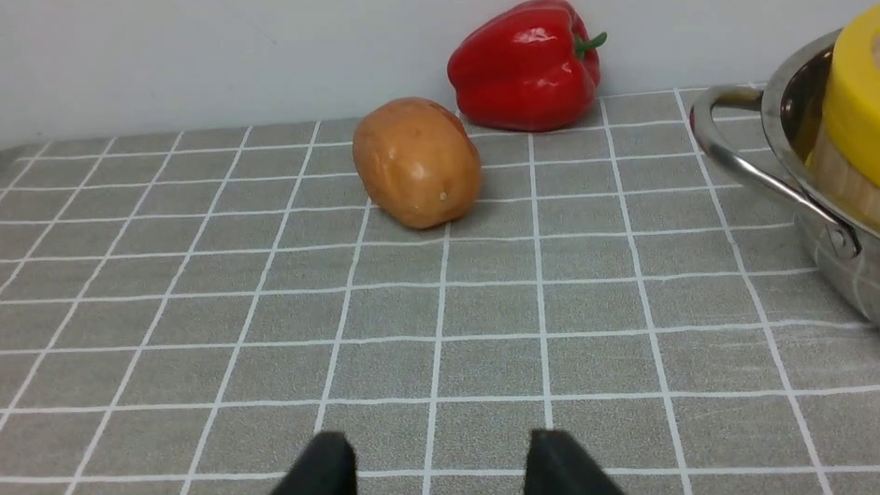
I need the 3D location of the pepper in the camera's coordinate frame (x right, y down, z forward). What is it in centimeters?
(5.8, -12.4, 48.1)

